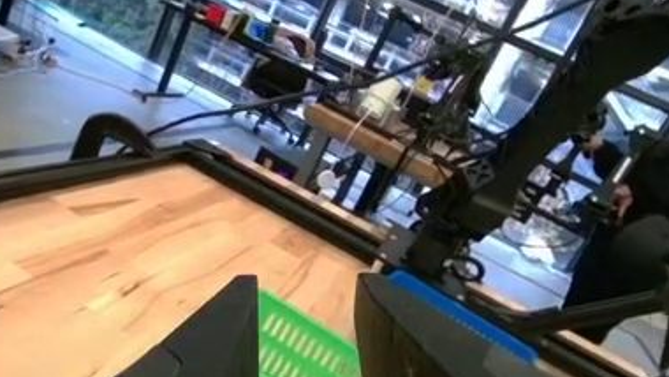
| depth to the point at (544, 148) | 27 inches |
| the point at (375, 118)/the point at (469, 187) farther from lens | the point at (375, 118) |
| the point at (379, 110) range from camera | 80 inches |
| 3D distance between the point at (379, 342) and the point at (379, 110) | 77 inches |
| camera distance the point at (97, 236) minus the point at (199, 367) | 17 inches |
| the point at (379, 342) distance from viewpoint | 4 inches |
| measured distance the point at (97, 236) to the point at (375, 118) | 62 inches |
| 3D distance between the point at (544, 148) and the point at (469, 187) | 4 inches |
